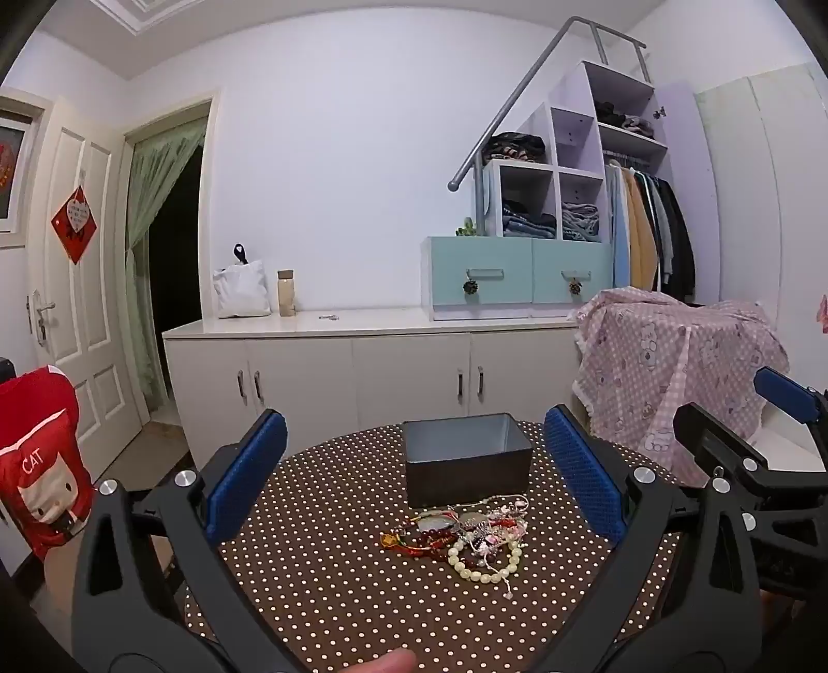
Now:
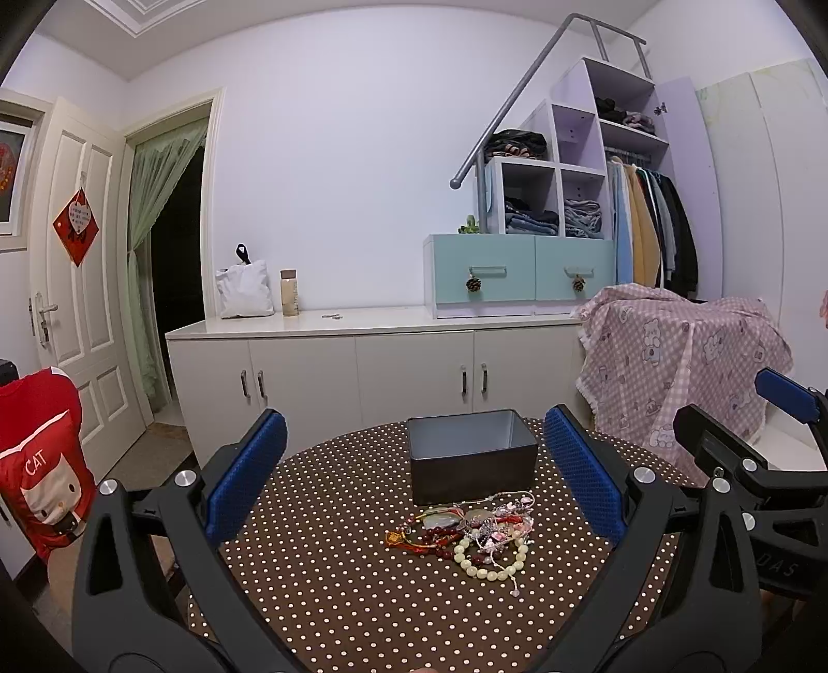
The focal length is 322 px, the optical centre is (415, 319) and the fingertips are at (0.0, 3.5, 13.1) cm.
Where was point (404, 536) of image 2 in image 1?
[399, 539]
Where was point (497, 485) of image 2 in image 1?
[491, 488]
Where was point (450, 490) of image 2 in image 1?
[445, 493]
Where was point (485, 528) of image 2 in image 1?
[479, 531]
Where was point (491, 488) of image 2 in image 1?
[486, 492]
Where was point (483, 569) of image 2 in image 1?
[477, 571]
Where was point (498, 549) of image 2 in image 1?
[492, 552]
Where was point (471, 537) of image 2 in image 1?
[465, 540]
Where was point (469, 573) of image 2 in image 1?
[463, 575]
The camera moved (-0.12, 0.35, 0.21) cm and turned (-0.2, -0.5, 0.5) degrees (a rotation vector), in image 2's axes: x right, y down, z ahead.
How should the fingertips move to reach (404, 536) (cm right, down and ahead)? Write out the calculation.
In image 1: (399, 539)
Lens distortion: too large to triangulate
Depth by eye ≈ 25.0 cm
Right of the camera ≈ -1.0 cm
Down from the camera ≈ 20.3 cm
Offset = (right, down, depth) - fingertips = (-1.0, 20.3, 25.0) - (0.0, 3.5, 13.1) = (-1.0, 16.8, 11.9) cm
Would closing now pinch that exact spot? no
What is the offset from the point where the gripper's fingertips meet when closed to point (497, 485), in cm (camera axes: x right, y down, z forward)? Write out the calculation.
In image 1: (491, 488)
Lens distortion: too large to triangulate
Depth by eye ≈ 31.5 cm
Right of the camera ≈ 9.1 cm
Down from the camera ≈ 18.5 cm
Offset = (right, down, depth) - fingertips = (9.1, 18.5, 31.5) - (0.0, 3.5, 13.1) = (9.1, 15.0, 18.4) cm
Would closing now pinch that exact spot? no
